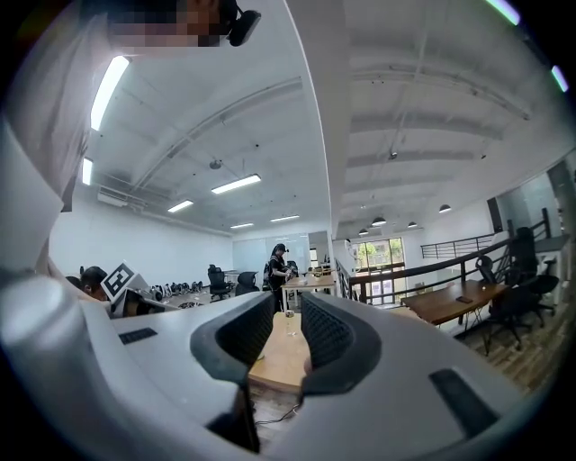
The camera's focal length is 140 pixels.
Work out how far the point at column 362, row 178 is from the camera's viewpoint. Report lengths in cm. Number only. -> 403.1
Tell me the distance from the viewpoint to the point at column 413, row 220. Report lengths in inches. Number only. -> 211.6
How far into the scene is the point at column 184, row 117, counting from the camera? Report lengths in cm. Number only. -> 143.8
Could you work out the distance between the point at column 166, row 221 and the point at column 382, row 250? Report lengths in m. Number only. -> 9.791
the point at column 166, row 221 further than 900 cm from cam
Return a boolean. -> False
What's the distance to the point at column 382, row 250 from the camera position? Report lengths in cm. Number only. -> 612.4
